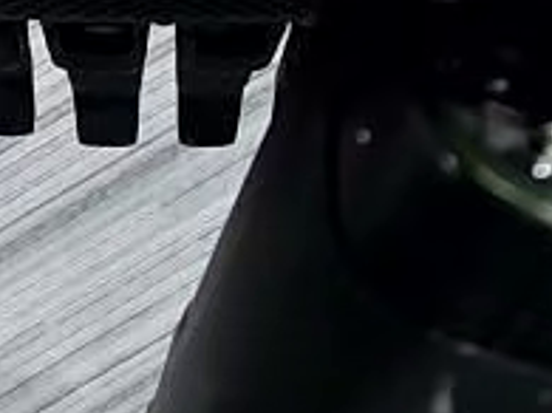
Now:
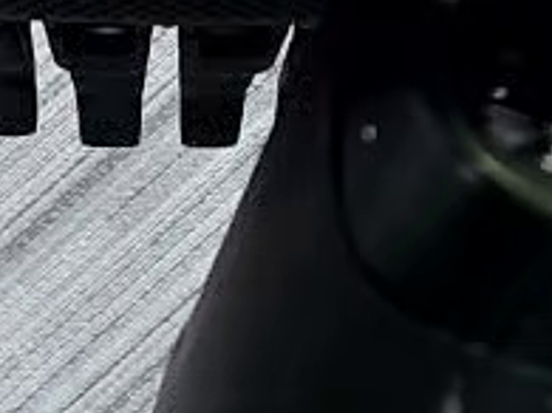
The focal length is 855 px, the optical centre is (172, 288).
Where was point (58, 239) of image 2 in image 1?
[108, 216]
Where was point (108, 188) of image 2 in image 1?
[168, 175]
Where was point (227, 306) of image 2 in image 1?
on the gripper
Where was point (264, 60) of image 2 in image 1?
on the gripper
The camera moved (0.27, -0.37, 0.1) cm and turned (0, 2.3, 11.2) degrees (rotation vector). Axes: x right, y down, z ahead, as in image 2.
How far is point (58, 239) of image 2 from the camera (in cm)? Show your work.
In image 1: (108, 216)
Lens distortion: small
With the camera's turn undone = (108, 216) rotated by (0, -2.3, -11.2) degrees = (61, 233)
Shift in y = 233 - 239 = -6 px, too small to triangulate
Estimated depth ≈ 63.8 cm
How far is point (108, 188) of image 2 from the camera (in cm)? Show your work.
In image 1: (168, 175)
Lens distortion: small
With the camera's turn undone = (168, 175) rotated by (0, -2.3, -11.2) degrees = (112, 181)
Shift in y = 181 - 188 = -7 px, too small to triangulate
Estimated depth ≈ 64.2 cm
